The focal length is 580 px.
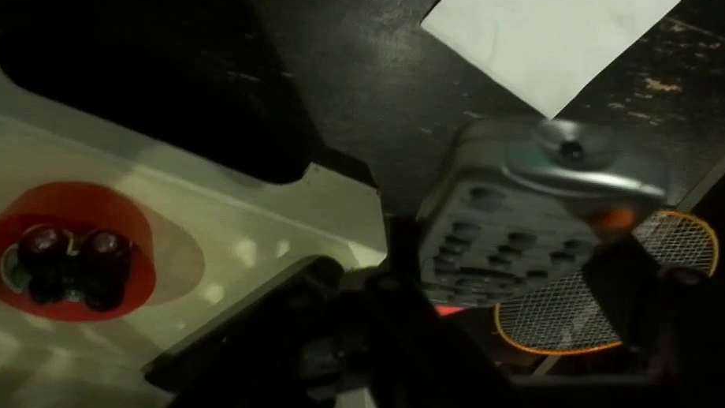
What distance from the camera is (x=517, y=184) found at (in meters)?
0.124

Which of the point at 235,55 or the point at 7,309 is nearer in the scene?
the point at 235,55

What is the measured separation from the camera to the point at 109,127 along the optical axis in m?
0.453

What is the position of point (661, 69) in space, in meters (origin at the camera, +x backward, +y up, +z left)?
(-0.506, 0.123, -0.273)

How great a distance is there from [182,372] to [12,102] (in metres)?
0.300

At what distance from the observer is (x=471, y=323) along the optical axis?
2.486ft

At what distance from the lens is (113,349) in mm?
584

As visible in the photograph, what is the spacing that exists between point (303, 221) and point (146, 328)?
0.195m

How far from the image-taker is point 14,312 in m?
0.541

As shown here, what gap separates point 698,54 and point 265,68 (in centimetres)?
38.5

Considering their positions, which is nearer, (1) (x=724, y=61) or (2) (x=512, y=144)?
(2) (x=512, y=144)

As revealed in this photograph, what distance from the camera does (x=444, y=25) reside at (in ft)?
1.531

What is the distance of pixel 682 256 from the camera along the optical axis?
71.4cm

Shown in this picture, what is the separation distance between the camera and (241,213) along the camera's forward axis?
1.569 ft

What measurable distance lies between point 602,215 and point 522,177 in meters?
0.023

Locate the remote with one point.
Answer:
(507, 233)

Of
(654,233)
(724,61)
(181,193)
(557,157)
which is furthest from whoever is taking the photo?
(654,233)

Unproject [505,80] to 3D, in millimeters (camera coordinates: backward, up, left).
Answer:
(-508, 110, -129)
